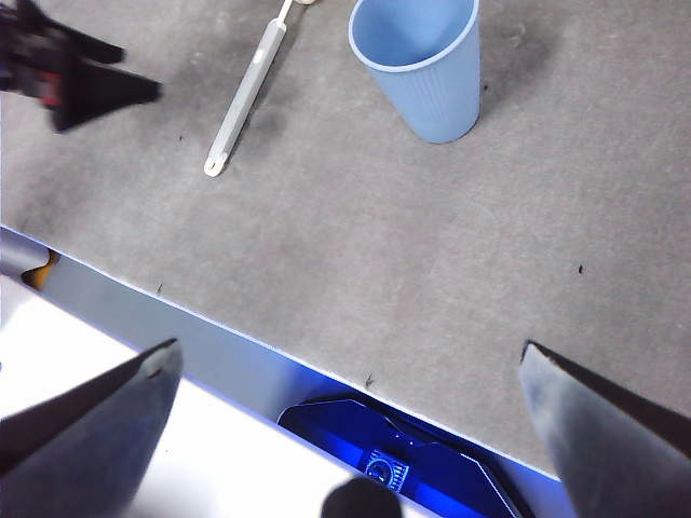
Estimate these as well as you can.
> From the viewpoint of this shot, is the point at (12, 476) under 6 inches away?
Yes.
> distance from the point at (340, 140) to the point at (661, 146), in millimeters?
Close to 239 millimeters.
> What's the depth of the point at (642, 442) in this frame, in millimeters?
I'd say 87 millimeters.
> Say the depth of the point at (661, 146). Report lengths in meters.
The depth is 0.327 meters.
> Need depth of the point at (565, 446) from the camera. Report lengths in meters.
About 0.112 meters.
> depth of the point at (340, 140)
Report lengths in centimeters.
Maybe 42.4 centimeters.
